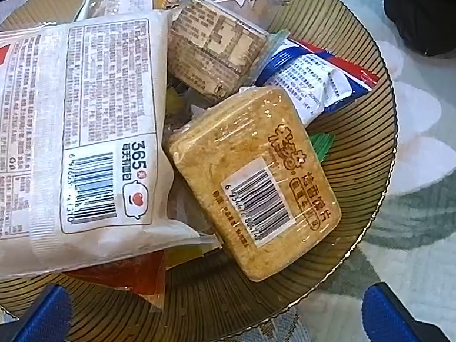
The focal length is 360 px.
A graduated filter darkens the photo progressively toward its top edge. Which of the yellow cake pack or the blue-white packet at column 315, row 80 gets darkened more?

The blue-white packet.

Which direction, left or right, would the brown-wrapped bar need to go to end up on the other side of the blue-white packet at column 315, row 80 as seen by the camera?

Right.

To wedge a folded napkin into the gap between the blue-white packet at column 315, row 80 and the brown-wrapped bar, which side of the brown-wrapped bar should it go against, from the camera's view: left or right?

Right.

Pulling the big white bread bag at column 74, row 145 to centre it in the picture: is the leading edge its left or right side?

Right.

